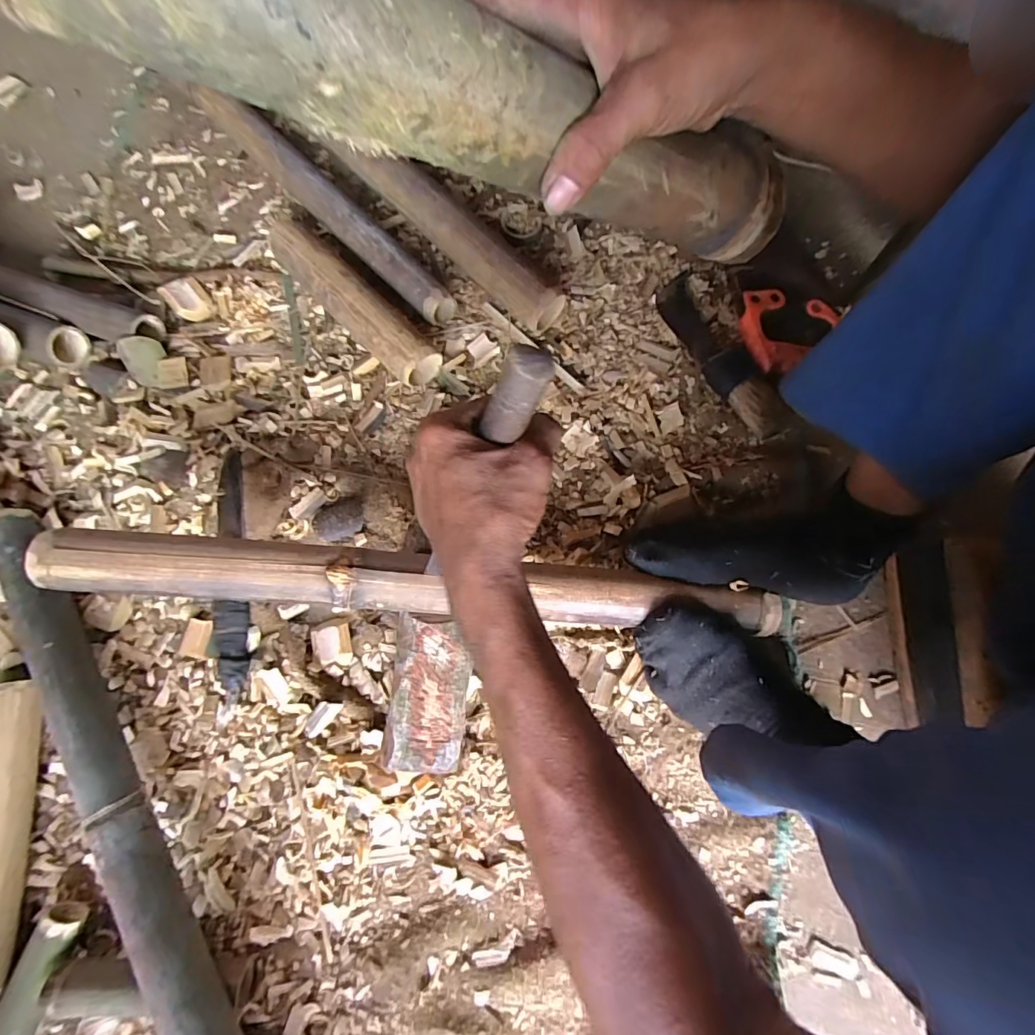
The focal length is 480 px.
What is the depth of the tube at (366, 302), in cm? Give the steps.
Edges: (270, 226), (435, 378)
True size ≈ 27.0 cm
Apparent size = sqrt((435 - 270)^2 + (378 - 226)^2) = 224 px
Depth = focal length * true size / apparent size = 480 * 27.0 / 224 = 57.9 cm
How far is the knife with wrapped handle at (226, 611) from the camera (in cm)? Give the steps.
Edges: (232, 449), (230, 702)
True size ≈ 27.3 cm
Apparent size = sqrt((232 - 230)^2 + (702 - 449)^2) = 253 px
Depth = focal length * true size / apparent size = 480 * 27.3 / 253 = 51.8 cm
